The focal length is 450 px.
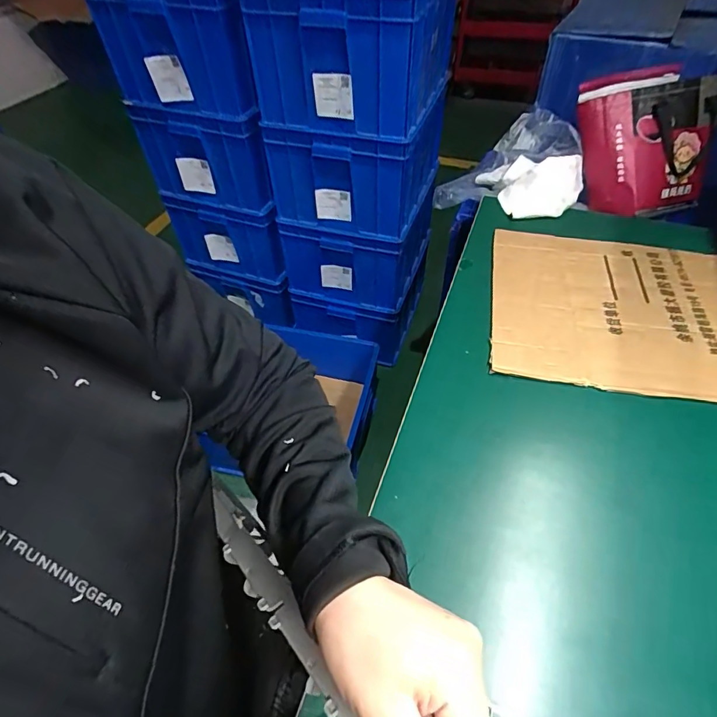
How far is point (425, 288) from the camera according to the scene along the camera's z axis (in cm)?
201.9

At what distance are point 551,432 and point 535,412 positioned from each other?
32 millimetres

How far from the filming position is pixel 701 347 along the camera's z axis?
2.104 ft

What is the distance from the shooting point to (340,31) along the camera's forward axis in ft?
3.170

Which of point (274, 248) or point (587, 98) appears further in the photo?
point (274, 248)

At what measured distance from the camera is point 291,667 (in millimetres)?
478

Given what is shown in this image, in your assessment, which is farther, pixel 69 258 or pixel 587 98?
pixel 587 98

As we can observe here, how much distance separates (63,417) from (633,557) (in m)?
0.532

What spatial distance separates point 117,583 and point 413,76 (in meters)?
1.158

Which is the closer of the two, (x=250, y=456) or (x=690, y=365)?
(x=250, y=456)

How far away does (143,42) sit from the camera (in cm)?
115.5

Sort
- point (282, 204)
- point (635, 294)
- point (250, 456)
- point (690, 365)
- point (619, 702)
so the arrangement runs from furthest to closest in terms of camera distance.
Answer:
1. point (282, 204)
2. point (635, 294)
3. point (690, 365)
4. point (619, 702)
5. point (250, 456)

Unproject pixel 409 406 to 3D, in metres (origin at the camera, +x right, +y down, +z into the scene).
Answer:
(0.067, 0.064, 0.602)

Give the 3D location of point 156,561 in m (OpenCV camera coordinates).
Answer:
(-0.098, 0.099, 0.219)

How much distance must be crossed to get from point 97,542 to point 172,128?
4.597ft

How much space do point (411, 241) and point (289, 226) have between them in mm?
393

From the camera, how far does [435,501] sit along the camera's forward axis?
0.522 metres

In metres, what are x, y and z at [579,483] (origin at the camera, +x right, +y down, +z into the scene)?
(0.257, 0.146, 0.524)

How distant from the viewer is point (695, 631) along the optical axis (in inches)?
16.96

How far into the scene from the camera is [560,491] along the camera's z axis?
516 millimetres

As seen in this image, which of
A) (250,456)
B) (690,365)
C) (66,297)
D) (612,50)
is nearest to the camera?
(66,297)

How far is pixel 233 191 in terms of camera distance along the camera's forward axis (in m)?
1.401

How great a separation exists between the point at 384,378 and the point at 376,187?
800mm
